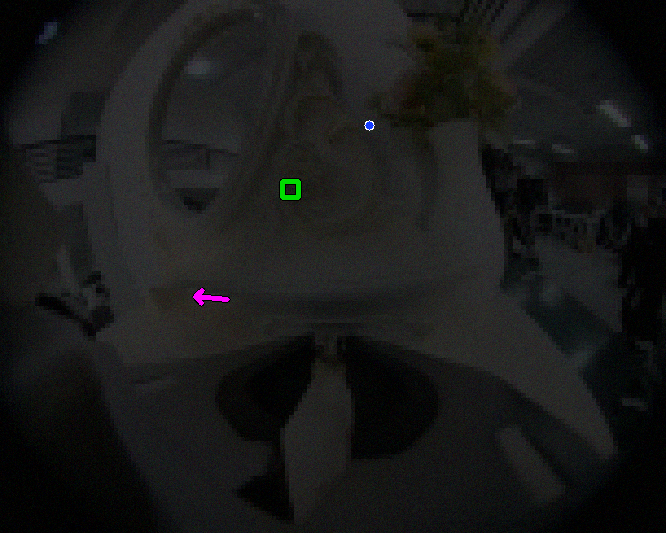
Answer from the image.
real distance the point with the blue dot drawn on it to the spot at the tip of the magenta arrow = 520mm
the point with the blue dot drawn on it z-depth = 158mm
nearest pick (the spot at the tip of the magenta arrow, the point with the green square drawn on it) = The point with the green square drawn on it
